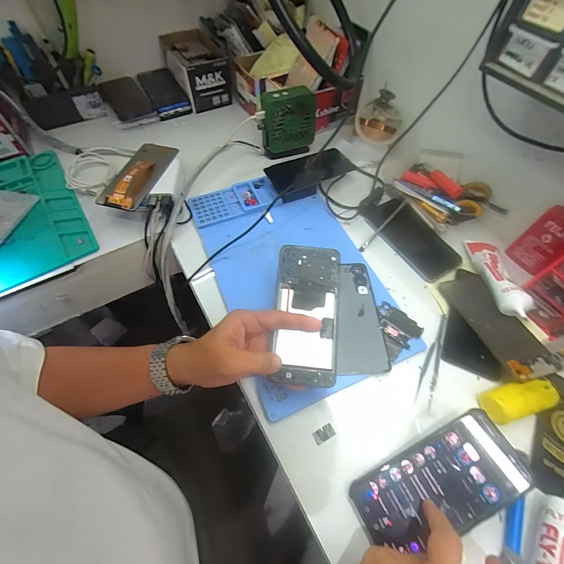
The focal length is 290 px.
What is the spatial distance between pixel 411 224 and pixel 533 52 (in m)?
0.257

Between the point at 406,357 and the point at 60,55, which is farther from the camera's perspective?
the point at 60,55

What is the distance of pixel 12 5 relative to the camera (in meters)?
0.540

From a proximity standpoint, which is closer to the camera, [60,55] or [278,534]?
[60,55]

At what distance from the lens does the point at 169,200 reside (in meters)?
0.471

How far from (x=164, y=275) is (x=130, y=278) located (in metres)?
0.085

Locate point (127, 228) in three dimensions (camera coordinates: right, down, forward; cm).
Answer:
(-25.4, -8.8, 48.4)

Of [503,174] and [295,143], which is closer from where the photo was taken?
[503,174]

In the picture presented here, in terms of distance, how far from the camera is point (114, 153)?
0.576 m

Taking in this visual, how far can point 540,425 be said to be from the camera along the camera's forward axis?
0.340 metres

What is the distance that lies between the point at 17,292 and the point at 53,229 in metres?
0.113

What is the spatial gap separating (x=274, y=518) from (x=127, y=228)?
0.911 m

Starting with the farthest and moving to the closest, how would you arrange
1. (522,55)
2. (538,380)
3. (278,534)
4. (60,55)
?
(278,534), (60,55), (538,380), (522,55)

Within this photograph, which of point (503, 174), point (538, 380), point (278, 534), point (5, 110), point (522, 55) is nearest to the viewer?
point (522, 55)

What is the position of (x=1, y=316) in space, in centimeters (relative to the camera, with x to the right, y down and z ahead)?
(-41.4, 5.1, 43.9)

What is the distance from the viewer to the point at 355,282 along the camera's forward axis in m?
0.423

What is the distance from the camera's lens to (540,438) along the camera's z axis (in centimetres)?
33.2

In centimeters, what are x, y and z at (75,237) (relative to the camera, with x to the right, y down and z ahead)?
(-32.5, -7.1, 46.5)

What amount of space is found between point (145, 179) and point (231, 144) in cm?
15.7

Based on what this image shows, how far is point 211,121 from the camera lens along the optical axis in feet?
2.222

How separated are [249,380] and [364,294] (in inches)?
7.63

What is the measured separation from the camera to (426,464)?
0.297m

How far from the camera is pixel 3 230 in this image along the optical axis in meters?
0.473
